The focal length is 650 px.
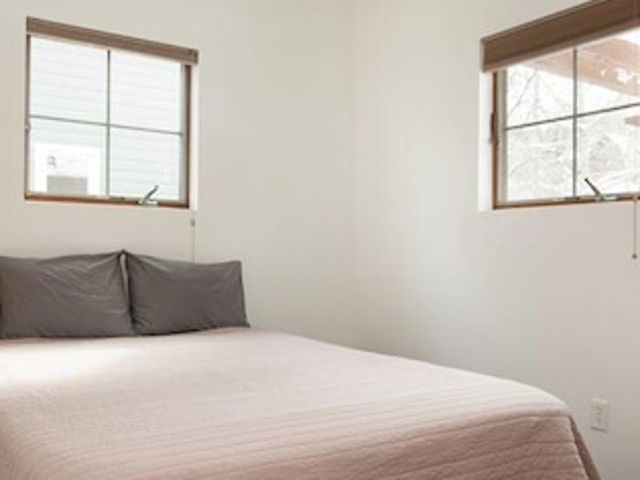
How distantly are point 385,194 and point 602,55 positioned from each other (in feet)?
4.54

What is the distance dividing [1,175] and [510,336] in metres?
2.37

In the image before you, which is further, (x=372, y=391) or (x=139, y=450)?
(x=372, y=391)

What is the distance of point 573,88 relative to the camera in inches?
109

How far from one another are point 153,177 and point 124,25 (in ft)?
2.46

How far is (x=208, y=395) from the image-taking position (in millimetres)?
1745

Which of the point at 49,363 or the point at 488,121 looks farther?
the point at 488,121

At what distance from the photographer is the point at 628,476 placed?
2451mm

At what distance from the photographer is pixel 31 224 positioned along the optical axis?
298 cm

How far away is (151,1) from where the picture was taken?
3.31 meters

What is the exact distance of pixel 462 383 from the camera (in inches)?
74.3

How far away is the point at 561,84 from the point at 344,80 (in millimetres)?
1480

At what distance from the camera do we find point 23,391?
1.80 meters

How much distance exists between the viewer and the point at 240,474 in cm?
125

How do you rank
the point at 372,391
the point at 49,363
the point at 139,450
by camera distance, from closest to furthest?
1. the point at 139,450
2. the point at 372,391
3. the point at 49,363

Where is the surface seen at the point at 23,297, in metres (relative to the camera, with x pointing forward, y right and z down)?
(2.72, -1.22, 0.24)

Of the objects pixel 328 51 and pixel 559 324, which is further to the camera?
pixel 328 51

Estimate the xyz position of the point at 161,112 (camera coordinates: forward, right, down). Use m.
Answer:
(3.41, -0.82, -0.66)

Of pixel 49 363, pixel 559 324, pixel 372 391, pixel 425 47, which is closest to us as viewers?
pixel 372 391

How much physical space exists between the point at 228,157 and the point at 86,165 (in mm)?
719

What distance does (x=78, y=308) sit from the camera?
281 cm

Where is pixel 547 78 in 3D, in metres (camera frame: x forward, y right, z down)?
(2.89, 1.01, -0.72)

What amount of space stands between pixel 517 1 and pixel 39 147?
7.49ft
